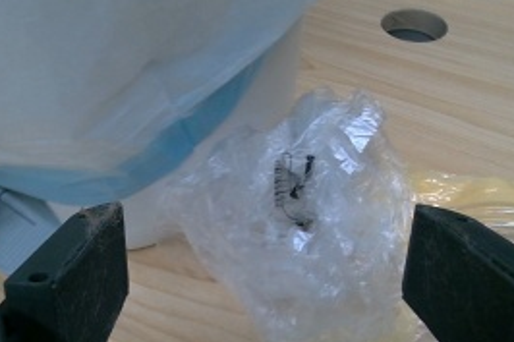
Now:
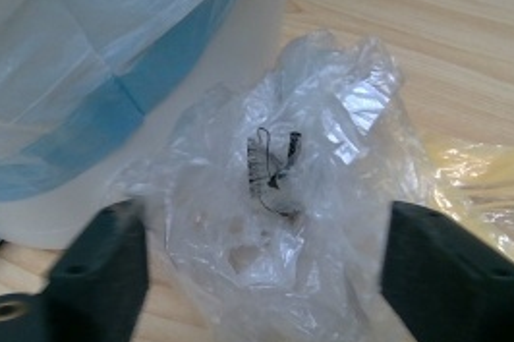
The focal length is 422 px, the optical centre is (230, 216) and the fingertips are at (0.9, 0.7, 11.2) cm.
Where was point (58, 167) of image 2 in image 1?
[135, 180]
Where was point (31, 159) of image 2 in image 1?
[120, 173]
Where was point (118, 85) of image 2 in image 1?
[182, 125]
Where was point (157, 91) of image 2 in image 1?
[205, 129]
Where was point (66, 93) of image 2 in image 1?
[150, 129]
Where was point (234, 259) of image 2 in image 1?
[258, 253]
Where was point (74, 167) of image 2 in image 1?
[145, 180]
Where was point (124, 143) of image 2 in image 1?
[179, 165]
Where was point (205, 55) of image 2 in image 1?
[239, 104]
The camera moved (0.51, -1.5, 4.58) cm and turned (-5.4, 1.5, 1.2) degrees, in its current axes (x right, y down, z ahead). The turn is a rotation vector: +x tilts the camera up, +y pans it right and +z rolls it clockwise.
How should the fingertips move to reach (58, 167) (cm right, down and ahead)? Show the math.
Same point in image 1: (135, 180)
Lens distortion: small
Corrected for the turn = (135, 180) rotated by (5.4, -1.5, -1.2) degrees = (121, 141)
Disparity in x = 121 - 58 = 63 px
Pixels from centre = 121 - 230 = -109 px
Depth = (focal length * move right - pixels from centre * move ahead) / disparity = (422 * 0.51 - (-109) * 4.58) / 63 = (215.22 - (-499.22)) / 63 = 714.44 / 63 = 11.3 cm
Right of the camera = (x - centre x) * depth / focal length = (58 - 230) * 11.3 / 422 = -4.6 cm
Down from the camera = (y - centre y) * depth / focal length = (167 - 216) * 11.3 / 422 = -1.3 cm
From the fingertips = (right, down, depth) - fingertips = (-4.6, -1.3, 11.3) - (0.9, 0.7, 11.2) = (-5.5, -2.0, 0.1) cm
Is that point where the fingertips would close? no
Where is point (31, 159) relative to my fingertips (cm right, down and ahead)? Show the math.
Same point in image 1: (120, 173)
Lens distortion: small
Corrected for the turn = (120, 173) rotated by (5.4, -1.5, -1.2) degrees = (105, 134)
Disparity in x = 105 - 31 = 74 px
Pixels from centre = 105 - 230 = -125 px
Depth = (focal length * move right - pixels from centre * move ahead) / disparity = (422 * 0.51 - (-125) * 4.58) / 74 = (215.22 - (-572.5)) / 74 = 787.72 / 74 = 10.6 cm
Right of the camera = (x - centre x) * depth / focal length = (31 - 230) * 10.6 / 422 = -5.0 cm
Down from the camera = (y - centre y) * depth / focal length = (159 - 216) * 10.6 / 422 = -1.4 cm
From the fingertips = (right, down, depth) - fingertips = (-5.0, -1.4, 10.6) - (0.9, 0.7, 11.2) = (-5.9, -2.1, -0.6) cm
Is that point where the fingertips would close? no
